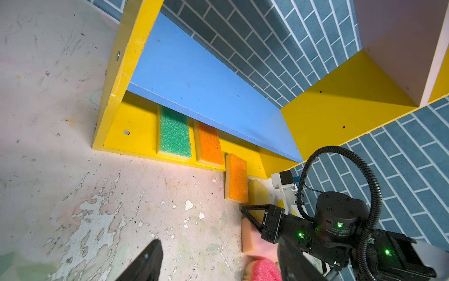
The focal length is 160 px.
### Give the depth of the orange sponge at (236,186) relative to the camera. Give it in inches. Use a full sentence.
The distance from the camera to the orange sponge at (236,186) is 15.4 in.

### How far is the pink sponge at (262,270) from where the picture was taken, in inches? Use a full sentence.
The distance between the lens and the pink sponge at (262,270) is 12.8 in.

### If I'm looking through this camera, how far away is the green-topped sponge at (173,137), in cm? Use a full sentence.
Measured from the camera, the green-topped sponge at (173,137) is 32.6 cm away.

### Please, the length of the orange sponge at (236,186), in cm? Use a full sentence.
At its longest, the orange sponge at (236,186) measures roughly 11.1 cm.

